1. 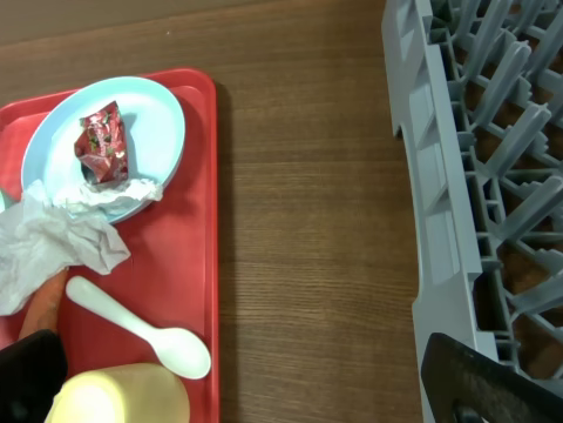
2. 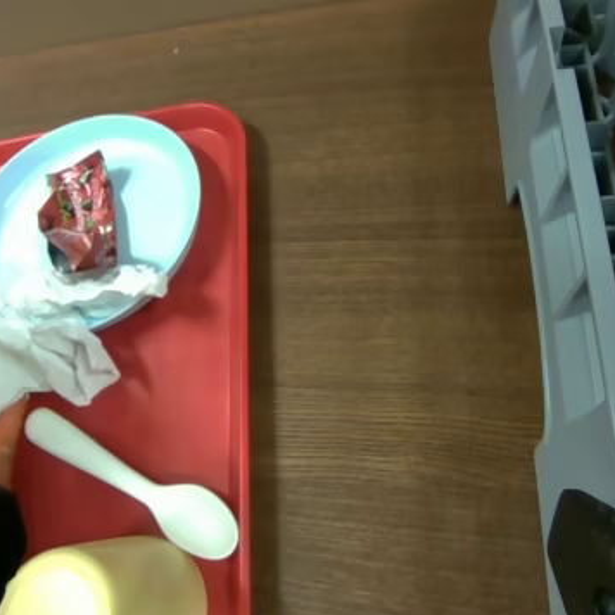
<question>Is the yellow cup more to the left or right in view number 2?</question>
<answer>Left</answer>
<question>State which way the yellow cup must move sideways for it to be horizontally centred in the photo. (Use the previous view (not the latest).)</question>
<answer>Right</answer>
